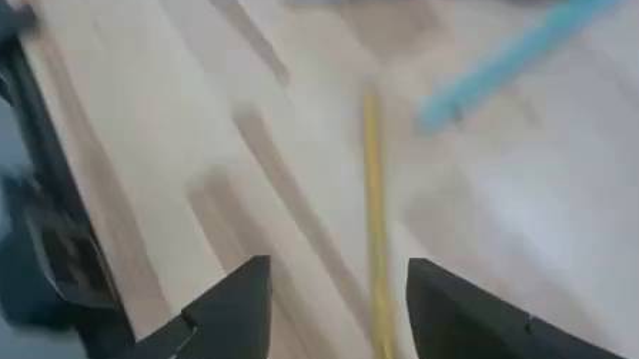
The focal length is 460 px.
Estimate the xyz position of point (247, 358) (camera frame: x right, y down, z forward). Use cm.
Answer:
(-1.2, 3.0, 7.7)

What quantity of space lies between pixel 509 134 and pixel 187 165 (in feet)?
0.56

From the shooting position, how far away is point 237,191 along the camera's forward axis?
246mm

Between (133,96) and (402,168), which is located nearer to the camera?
(402,168)

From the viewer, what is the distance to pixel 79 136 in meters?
0.28

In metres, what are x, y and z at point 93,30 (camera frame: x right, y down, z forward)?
(-0.156, -0.102, 0.313)

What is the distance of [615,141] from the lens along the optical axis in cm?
22.7

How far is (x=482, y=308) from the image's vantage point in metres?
0.08

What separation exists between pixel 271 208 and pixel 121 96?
128mm

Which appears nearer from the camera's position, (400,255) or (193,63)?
(400,255)

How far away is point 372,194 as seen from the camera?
0.23 metres

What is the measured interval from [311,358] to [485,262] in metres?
0.09

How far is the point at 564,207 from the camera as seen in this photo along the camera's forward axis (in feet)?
0.72

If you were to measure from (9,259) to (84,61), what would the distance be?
0.16 meters

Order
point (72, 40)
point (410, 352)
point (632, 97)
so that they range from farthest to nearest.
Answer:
point (72, 40), point (632, 97), point (410, 352)

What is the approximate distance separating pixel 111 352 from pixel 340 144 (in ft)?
0.51

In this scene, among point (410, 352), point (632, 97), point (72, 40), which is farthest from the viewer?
point (72, 40)

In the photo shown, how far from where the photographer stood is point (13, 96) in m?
0.30

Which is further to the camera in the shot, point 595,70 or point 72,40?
point 72,40

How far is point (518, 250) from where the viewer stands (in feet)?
0.70

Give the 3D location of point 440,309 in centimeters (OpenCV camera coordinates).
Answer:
(2.2, 2.4, 8.6)

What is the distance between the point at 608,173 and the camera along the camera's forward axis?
22.2 centimetres

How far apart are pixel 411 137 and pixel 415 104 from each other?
0.02 metres
